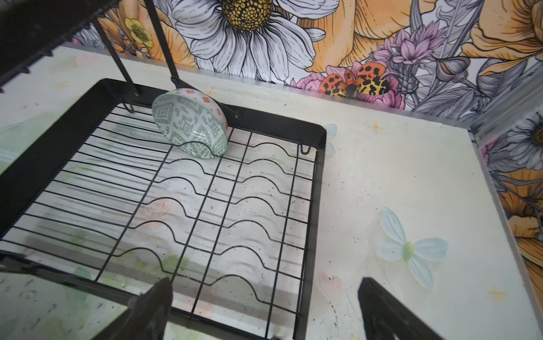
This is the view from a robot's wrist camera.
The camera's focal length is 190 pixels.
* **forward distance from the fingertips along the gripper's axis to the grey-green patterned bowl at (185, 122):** 0.278 meters
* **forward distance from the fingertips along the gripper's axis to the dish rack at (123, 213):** 0.180 meters
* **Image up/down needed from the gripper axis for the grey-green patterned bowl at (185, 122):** up
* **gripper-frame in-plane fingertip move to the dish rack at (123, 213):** left 0.216 meters / down 0.086 meters
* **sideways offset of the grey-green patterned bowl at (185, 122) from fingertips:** left 0.137 meters
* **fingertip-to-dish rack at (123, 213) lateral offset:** left 0.216 meters
